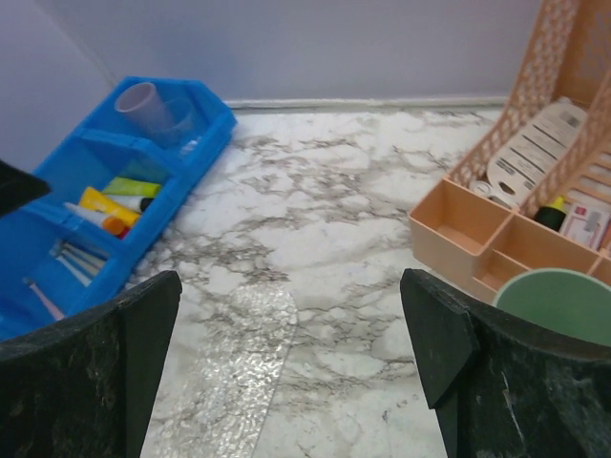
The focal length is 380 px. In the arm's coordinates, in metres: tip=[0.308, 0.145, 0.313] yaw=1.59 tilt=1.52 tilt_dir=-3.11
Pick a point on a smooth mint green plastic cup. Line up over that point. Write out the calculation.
Smooth mint green plastic cup: pixel (565, 301)
Going straight down, the gripper lands at: (382, 415)
Error right in the picture ≈ 0.158 m
Error up in the picture ≈ 0.047 m
Picture right, in the arm's axes = (cos(yaw), sin(yaw)) = (cos(1.59), sin(1.59)) = (-0.019, 1.000)
Picture up, in the arm's axes = (-sin(yaw), cos(yaw)) = (-1.000, -0.019)
Move = error right × picture right + error up × picture up = 0.158 × (-0.019, 1.000) + 0.047 × (-1.000, -0.019) = (-0.050, 0.157) m
New position = tip + move = (0.308, 0.145) + (-0.050, 0.157) = (0.258, 0.302) m
Length of the move = √((-0.050)² + 0.157²) = 0.165 m
Lined up before moving (within 0.02 m)? 0.165 ≥ 0.02, so no
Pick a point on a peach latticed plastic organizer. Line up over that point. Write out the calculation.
Peach latticed plastic organizer: pixel (474, 260)
Going straight down, the gripper lands at: (382, 415)
Error right in the picture ≈ 0.113 m
Error up in the picture ≈ 0.117 m
Picture right, in the arm's axes = (cos(yaw), sin(yaw)) = (cos(1.59), sin(1.59)) = (-0.019, 1.000)
Picture up, in the arm's axes = (-sin(yaw), cos(yaw)) = (-1.000, -0.019)
Move = error right × picture right + error up × picture up = 0.113 × (-0.019, 1.000) + 0.117 × (-1.000, -0.019) = (-0.119, 0.111) m
New position = tip + move = (0.308, 0.145) + (-0.119, 0.111) = (0.189, 0.256) m
Length of the move = √((-0.119)² + 0.111²) = 0.163 m
Lined up before moving (within 0.02 m)? 0.163 ≥ 0.02, so no
